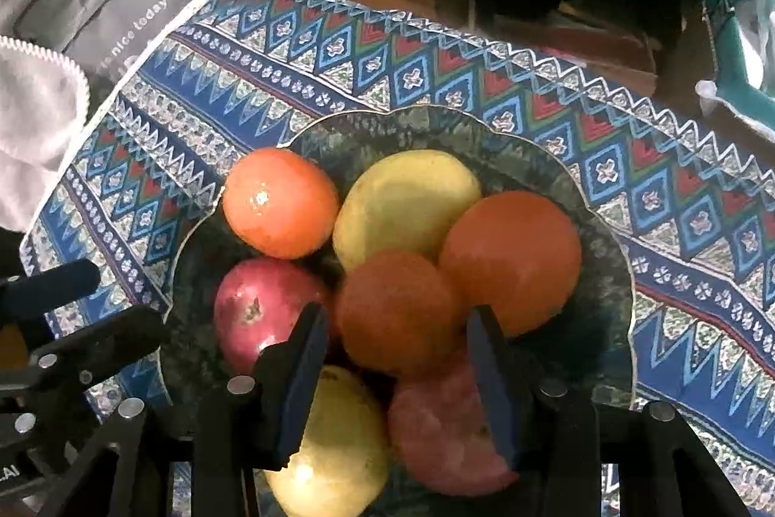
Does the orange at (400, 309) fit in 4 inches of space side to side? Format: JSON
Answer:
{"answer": true}
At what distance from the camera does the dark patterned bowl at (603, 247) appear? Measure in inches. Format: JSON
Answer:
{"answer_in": 6.0}
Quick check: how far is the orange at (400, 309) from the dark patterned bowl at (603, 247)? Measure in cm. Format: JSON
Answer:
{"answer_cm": 9.4}
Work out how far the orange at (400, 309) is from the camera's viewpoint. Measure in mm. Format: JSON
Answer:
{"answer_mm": 141}
